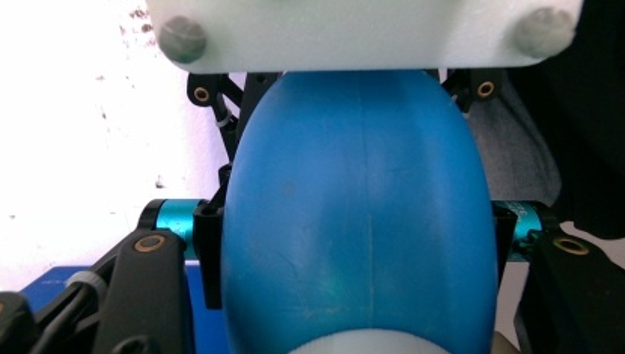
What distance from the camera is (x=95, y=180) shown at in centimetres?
30.1

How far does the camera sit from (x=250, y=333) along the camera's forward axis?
65 millimetres

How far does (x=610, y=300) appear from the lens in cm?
5.9

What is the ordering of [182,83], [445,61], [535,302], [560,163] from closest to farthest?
1. [445,61]
2. [535,302]
3. [182,83]
4. [560,163]

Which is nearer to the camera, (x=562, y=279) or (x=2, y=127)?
(x=562, y=279)

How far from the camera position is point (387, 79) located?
0.237 ft

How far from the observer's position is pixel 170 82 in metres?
0.27

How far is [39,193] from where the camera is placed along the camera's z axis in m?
0.31

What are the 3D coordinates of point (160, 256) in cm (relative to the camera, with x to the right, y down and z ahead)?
(-3.2, 1.7, 6.8)

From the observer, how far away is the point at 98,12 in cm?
25.5

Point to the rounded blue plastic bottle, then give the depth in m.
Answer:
(360,222), 0.062 m

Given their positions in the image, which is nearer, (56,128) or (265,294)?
(265,294)

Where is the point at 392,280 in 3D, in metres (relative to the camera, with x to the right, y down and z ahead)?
(0.015, 0.019, 0.061)

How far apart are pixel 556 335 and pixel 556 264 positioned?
1.4 cm

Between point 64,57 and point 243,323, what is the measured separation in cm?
30.5

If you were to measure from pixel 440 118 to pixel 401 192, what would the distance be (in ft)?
0.07

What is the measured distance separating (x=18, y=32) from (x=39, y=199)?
5.82 inches

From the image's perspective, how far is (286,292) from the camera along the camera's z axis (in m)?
0.06
